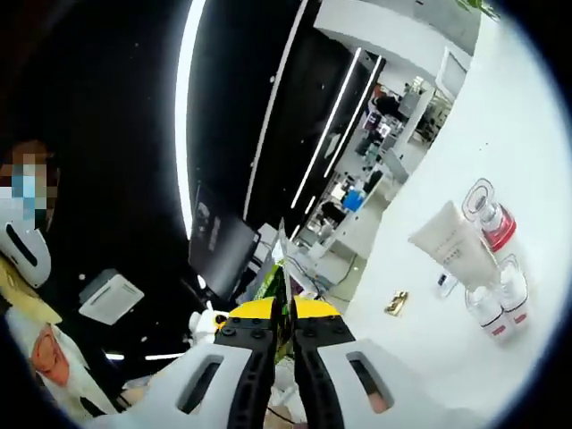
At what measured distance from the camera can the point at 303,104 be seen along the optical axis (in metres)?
3.37

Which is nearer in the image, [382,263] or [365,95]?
[382,263]

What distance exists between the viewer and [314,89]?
10.813 feet

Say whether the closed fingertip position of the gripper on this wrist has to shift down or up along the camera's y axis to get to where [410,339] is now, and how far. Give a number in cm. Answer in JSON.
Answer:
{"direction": "down", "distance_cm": 17.2}

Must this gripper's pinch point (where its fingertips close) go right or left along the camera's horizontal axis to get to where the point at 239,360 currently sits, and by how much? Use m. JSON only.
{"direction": "left", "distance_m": 0.026}

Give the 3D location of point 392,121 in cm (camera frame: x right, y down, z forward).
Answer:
(277.8, -236.8, 378.5)

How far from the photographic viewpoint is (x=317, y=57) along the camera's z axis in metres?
2.68

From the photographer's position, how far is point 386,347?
0.28m

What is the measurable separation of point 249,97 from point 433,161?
96.58 inches

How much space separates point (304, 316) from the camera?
0.265 ft

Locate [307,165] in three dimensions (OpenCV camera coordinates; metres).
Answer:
(0.684, -1.371, 5.079)

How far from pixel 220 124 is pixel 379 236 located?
2317 millimetres

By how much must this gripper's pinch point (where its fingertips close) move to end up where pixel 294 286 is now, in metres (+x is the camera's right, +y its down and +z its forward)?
(0.036, 0.240, 0.623)

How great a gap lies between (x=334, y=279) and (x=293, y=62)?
165.23 inches

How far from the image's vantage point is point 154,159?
1.73 m

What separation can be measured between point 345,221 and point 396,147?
1634mm

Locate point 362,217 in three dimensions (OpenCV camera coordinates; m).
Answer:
(1.165, 0.032, 2.618)

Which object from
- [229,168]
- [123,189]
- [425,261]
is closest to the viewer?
[425,261]

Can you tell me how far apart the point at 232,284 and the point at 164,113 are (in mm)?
1853

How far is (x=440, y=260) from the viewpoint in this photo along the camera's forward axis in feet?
0.43

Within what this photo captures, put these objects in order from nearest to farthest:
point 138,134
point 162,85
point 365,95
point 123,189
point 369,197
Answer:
point 162,85 → point 138,134 → point 123,189 → point 369,197 → point 365,95

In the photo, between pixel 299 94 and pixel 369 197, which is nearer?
pixel 369 197

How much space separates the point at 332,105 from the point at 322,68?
4.186 ft

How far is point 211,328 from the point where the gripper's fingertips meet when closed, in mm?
193

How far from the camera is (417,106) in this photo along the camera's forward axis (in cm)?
210.0

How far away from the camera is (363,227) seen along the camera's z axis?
8.779ft

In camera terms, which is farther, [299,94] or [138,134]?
[299,94]
